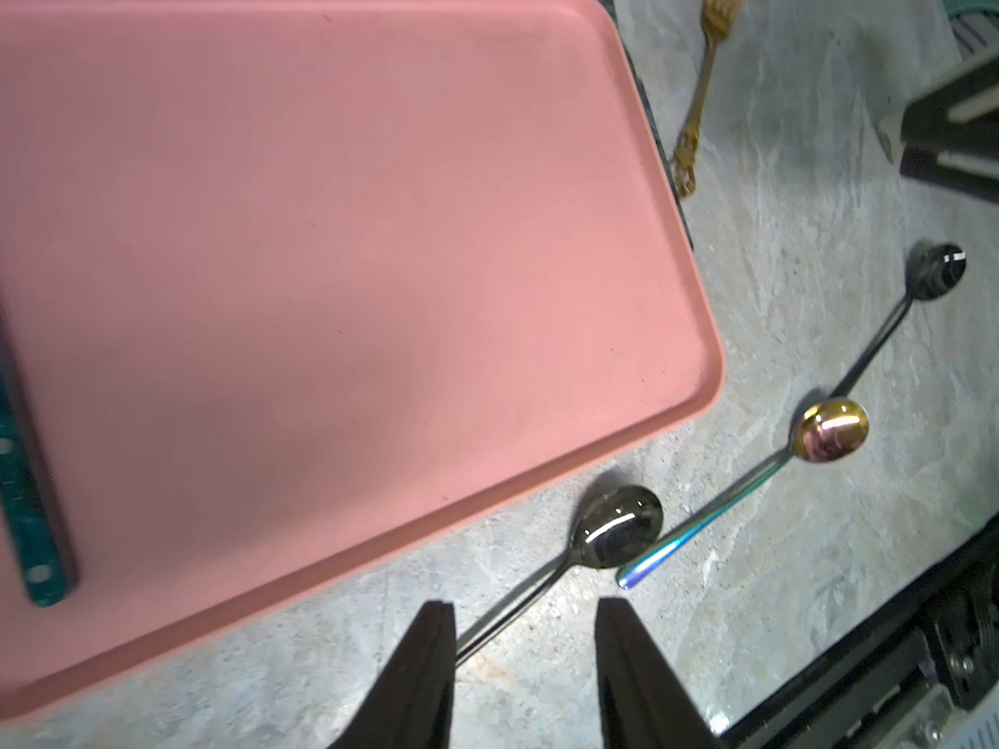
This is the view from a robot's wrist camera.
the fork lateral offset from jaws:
4 inches right.
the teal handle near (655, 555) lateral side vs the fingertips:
Right.
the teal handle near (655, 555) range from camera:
10 inches.
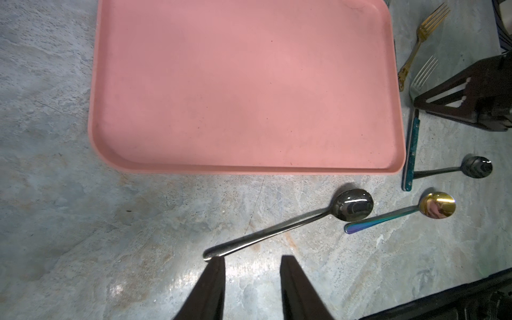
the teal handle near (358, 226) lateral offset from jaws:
5 inches right.
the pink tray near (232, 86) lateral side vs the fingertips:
Left.
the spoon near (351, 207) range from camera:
8 inches.
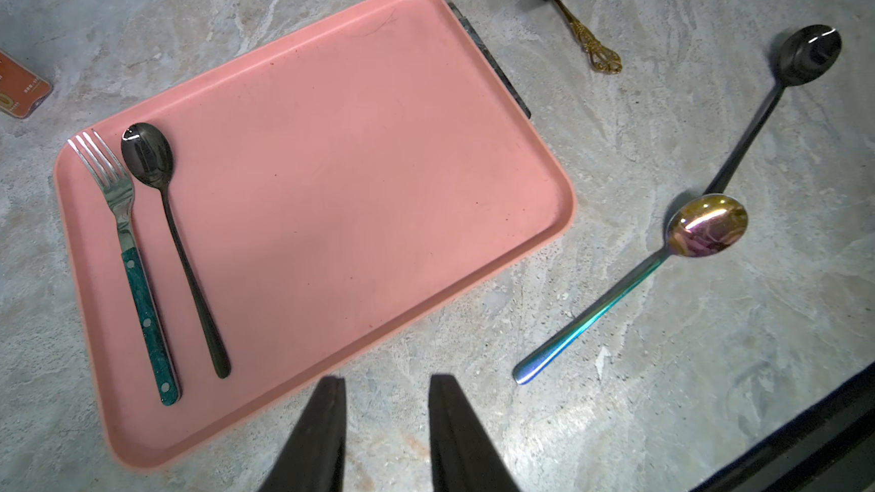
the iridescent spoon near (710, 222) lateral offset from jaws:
10 inches right.
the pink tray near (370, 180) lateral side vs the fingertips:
Left.
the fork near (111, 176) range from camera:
12 inches.
